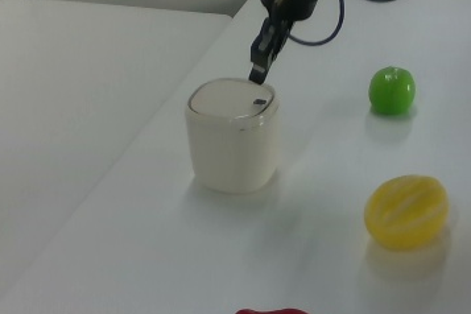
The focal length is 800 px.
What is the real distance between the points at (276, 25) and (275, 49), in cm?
5.2
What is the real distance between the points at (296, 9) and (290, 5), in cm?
0.9
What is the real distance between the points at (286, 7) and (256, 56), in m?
0.080
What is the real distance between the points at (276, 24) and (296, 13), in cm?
3.0
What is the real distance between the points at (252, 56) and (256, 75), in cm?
5.9
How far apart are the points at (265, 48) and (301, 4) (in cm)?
7.2
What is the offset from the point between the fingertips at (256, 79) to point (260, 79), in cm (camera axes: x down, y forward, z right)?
0.2, -1.4, 0.5
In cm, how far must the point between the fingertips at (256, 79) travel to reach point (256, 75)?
1.8
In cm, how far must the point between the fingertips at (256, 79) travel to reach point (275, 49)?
7.3
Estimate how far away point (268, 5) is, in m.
1.047
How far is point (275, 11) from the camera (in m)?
1.044
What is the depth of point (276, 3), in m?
1.037
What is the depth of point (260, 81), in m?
1.153
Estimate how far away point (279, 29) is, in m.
1.057
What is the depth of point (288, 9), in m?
1.036
